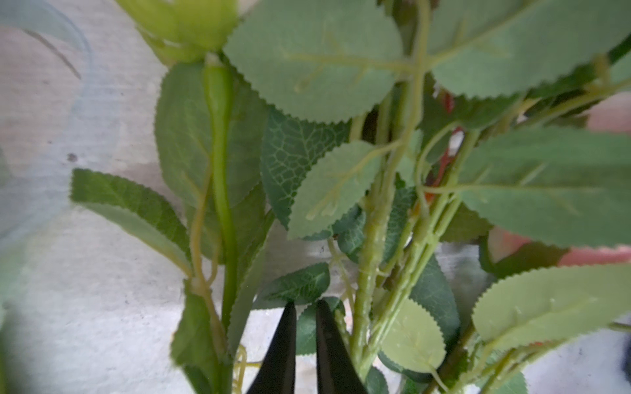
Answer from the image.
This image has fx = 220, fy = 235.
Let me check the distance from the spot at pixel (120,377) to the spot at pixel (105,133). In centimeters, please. 10 centimetres
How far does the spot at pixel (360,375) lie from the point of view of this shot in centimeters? 10 centimetres
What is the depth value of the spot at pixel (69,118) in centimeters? 8 centimetres
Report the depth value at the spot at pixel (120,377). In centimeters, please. 10 centimetres
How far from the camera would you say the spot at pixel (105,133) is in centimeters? 8 centimetres
